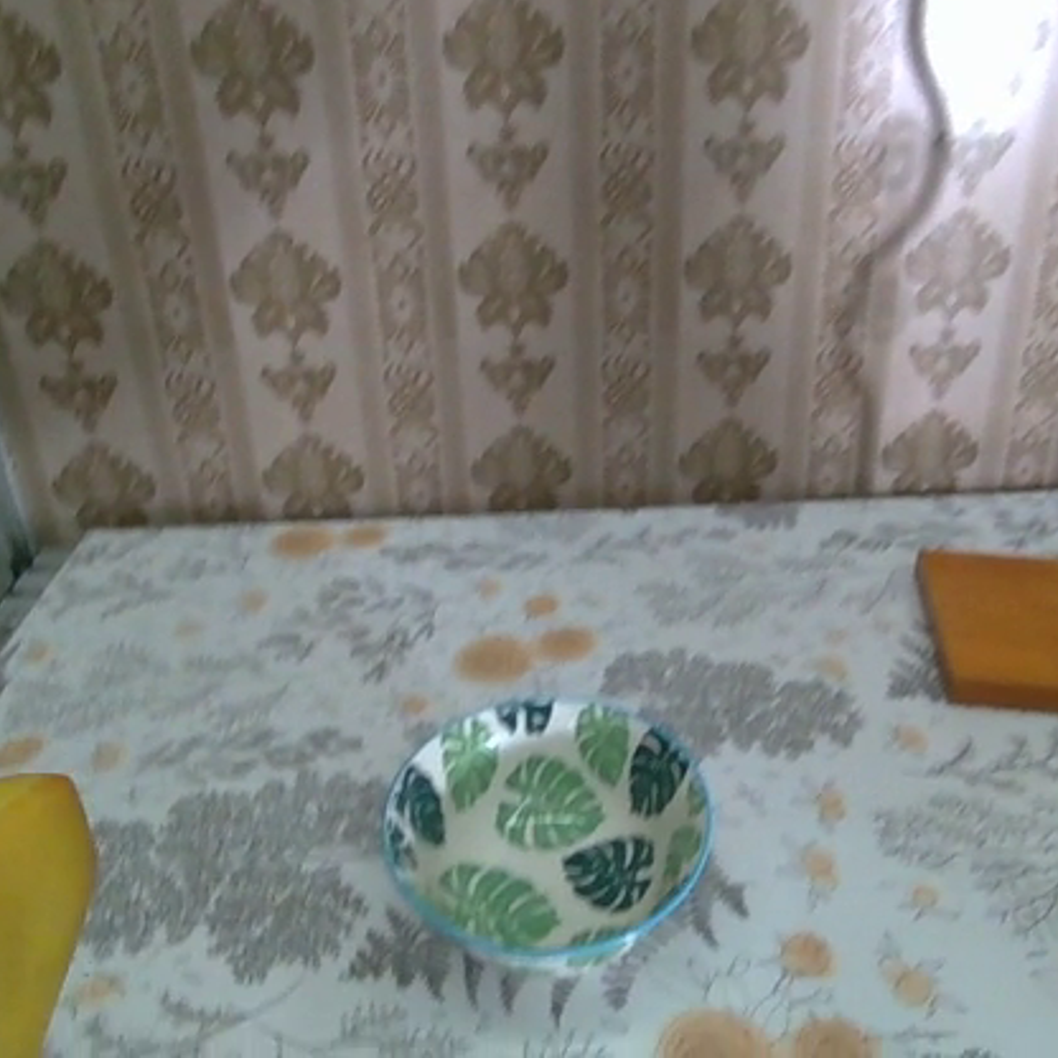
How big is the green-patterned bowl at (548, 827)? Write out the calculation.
Real size ≈ 11.9 cm
Edges: (385, 835), (710, 835)
Apparent size = 710 − 385 = 325 px
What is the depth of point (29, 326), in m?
0.620
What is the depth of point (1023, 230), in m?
0.623
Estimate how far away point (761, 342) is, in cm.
64.6
